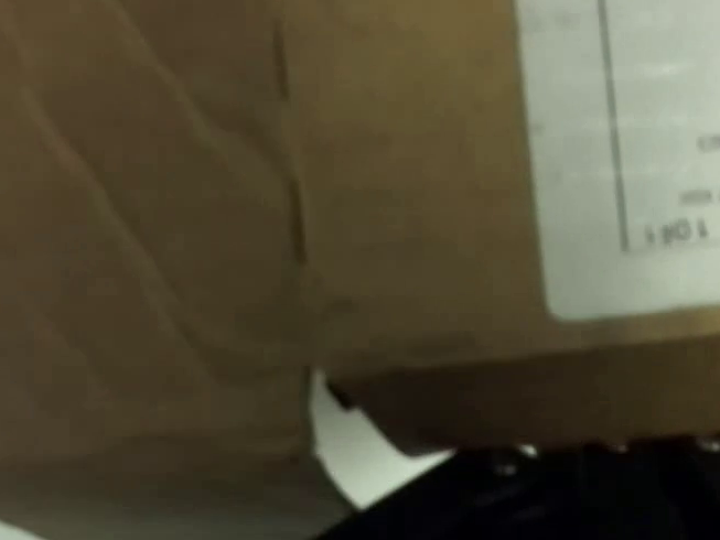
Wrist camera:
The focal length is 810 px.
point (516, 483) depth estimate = 114 mm
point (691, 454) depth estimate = 118 mm
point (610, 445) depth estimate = 121 mm
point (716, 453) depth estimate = 117 mm
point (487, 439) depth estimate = 112 mm
